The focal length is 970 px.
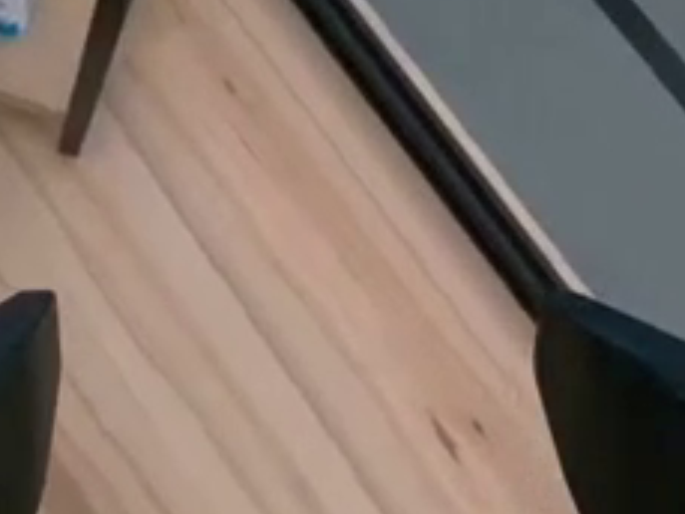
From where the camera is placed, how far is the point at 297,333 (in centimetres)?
50.5

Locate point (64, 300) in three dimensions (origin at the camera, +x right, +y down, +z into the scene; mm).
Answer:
(-136, 21, 467)

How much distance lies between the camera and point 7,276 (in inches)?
18.09

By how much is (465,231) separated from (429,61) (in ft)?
3.656

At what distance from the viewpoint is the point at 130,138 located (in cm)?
49.9

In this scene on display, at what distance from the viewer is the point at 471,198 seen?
54.9 centimetres

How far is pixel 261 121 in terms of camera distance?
52.9cm

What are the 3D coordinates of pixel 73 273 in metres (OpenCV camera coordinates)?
(-0.133, 0.008, 0.471)

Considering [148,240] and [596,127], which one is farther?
[596,127]

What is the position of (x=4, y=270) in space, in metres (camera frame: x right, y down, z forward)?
(-0.165, 0.007, 0.460)

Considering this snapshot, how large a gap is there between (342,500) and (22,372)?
41.8 cm

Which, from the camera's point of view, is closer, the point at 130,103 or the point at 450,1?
the point at 130,103

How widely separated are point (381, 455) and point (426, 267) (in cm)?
10.4

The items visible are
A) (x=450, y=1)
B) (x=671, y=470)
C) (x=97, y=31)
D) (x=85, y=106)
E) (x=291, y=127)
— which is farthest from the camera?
(x=450, y=1)

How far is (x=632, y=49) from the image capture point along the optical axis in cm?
177.4

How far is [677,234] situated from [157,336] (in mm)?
1378

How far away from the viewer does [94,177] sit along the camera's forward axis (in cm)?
48.7

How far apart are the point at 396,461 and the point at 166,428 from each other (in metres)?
0.118

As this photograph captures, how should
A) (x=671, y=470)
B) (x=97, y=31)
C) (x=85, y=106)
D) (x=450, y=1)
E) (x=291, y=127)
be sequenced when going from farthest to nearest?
(x=450, y=1), (x=291, y=127), (x=85, y=106), (x=97, y=31), (x=671, y=470)

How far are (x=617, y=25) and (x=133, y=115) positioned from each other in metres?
1.448

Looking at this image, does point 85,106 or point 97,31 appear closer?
point 97,31

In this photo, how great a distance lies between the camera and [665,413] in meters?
0.087

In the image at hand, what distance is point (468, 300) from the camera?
545 millimetres
